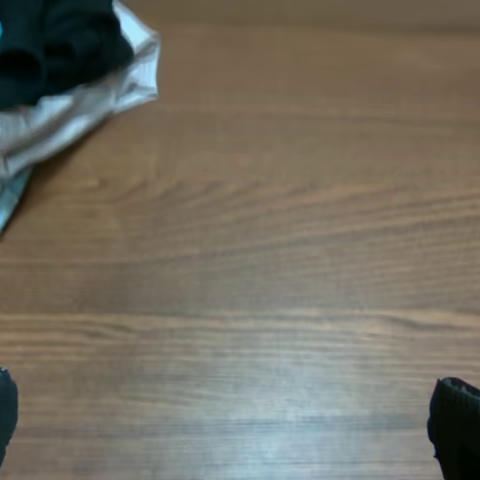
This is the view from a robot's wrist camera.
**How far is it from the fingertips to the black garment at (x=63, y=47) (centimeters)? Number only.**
28.4

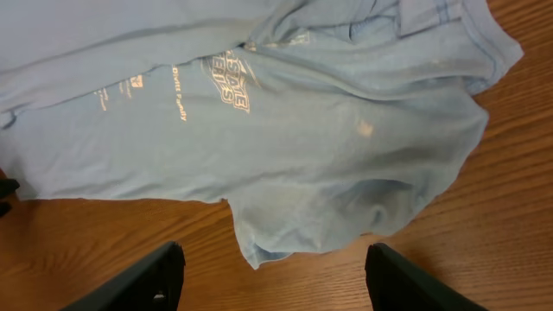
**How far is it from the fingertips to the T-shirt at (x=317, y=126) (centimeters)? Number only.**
20.2

